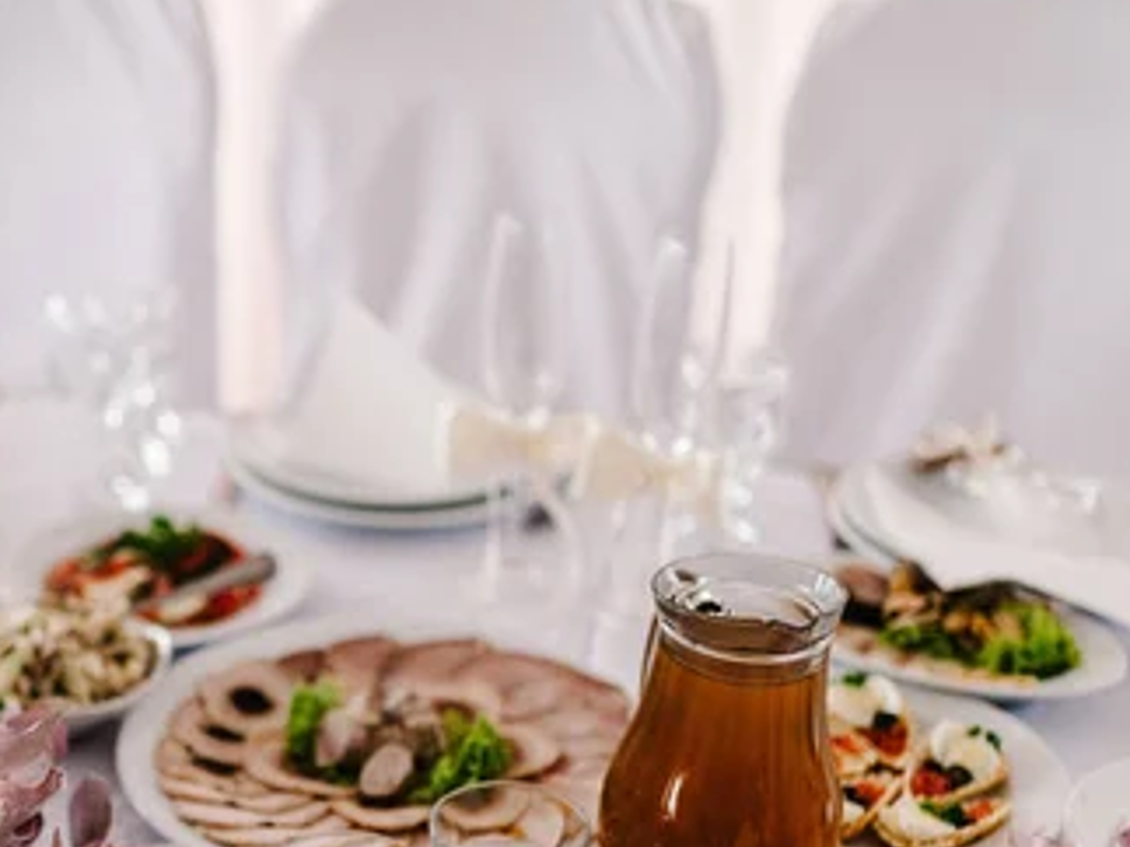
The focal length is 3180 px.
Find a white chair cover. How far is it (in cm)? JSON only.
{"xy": [1023, 222], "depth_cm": 287.7}
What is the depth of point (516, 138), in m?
2.981
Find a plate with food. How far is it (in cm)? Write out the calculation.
Pixel: (355, 740)
Opposite edges: (117, 768), (627, 705)
Apparent size = √((627 − 117)² + (768 − 705)²) = 514 px
Real size ≈ 32.8 cm
Distance = focal length × real size / apparent size = 3180 × 32.8 / 514 = 202.9 cm
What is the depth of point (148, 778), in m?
2.004
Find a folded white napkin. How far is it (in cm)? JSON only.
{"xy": [1026, 568], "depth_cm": 222.0}
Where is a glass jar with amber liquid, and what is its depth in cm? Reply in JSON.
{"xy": [732, 743], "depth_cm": 176.3}
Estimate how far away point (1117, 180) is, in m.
2.817
